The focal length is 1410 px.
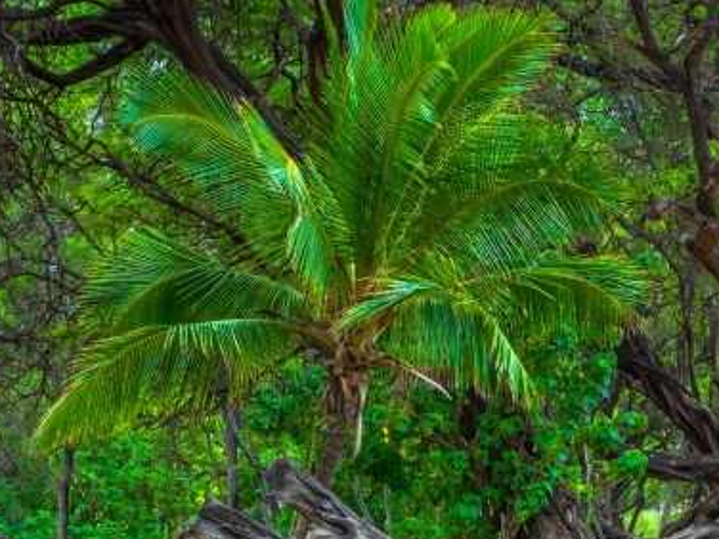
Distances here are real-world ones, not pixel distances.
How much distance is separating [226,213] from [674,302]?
863cm

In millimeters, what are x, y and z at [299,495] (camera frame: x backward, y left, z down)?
(-9871, 421, 1588)

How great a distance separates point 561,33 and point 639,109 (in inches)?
111

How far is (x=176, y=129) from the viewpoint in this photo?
33.2 ft

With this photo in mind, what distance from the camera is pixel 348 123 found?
395 inches

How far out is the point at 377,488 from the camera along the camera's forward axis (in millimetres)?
12762

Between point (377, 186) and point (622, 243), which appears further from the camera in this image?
point (622, 243)

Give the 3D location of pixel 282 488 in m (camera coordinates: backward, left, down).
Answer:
(-9.88, 0.54, 1.54)

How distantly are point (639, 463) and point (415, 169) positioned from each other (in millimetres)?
3657

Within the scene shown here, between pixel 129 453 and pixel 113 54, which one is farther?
pixel 129 453

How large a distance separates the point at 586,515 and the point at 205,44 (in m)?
5.52

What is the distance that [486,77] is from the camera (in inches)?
389

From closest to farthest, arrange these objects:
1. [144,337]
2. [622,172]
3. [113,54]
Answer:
[144,337] → [113,54] → [622,172]

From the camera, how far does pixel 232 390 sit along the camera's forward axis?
10839 millimetres

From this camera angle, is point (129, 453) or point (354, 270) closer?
point (354, 270)

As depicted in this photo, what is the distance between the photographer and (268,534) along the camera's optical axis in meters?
10.5

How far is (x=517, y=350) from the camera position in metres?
11.4

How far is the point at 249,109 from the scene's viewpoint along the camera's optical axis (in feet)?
33.8

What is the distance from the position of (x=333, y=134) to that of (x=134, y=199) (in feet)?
12.9

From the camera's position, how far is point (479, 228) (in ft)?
33.6

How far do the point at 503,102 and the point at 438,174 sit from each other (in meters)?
0.70

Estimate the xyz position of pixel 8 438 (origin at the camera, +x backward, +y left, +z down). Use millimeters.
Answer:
(-23065, 5726, 2762)

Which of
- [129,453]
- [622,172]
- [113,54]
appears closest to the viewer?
[113,54]
